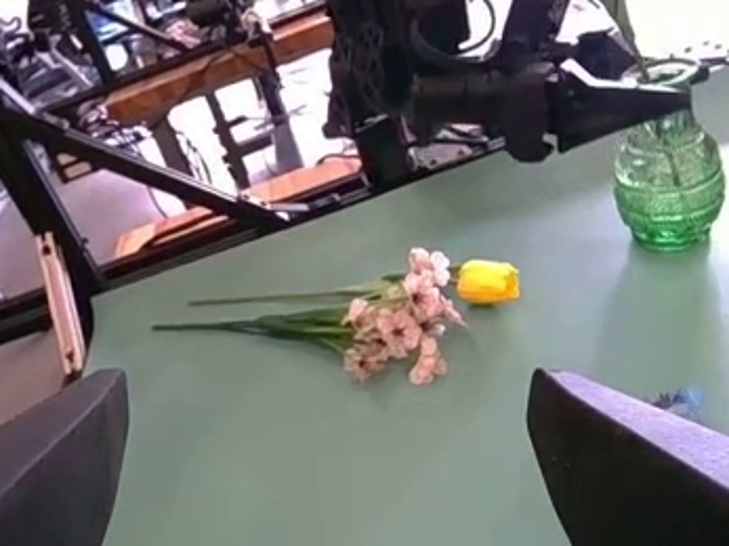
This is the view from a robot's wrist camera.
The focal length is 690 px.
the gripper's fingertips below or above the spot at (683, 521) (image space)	above
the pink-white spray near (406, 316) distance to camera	51.2 centimetres
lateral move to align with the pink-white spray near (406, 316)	8.3 centimetres right
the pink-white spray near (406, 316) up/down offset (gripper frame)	14.4 centimetres down
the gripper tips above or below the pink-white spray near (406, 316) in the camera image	below
